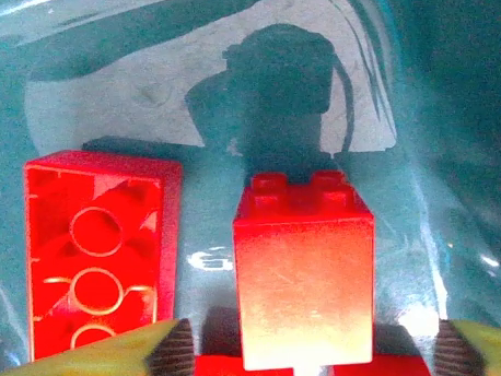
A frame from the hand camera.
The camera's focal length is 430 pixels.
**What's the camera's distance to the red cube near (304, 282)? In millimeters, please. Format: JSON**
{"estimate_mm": 99}

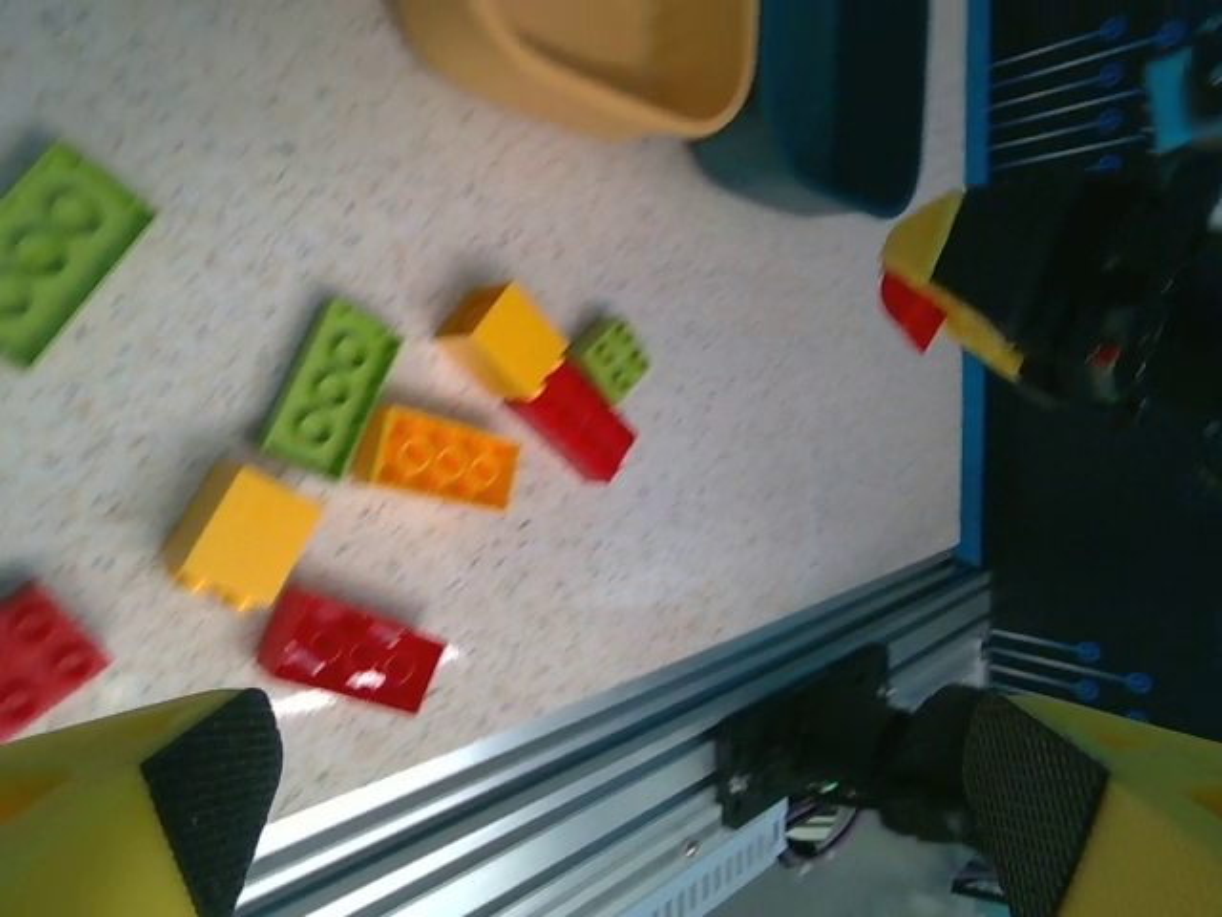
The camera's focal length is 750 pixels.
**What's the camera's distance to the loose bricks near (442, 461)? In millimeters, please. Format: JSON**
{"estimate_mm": 301}

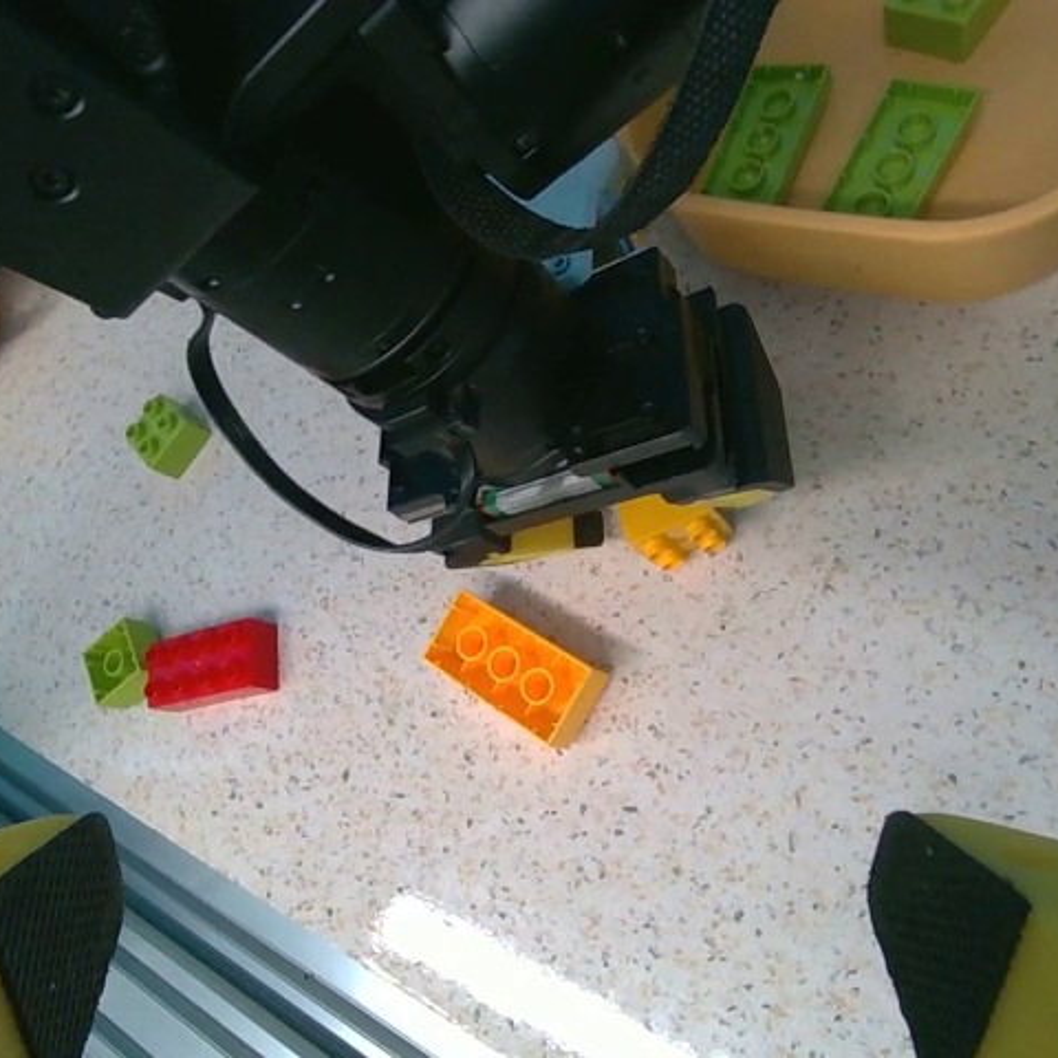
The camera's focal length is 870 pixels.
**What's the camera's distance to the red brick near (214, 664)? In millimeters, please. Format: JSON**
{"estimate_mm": 388}

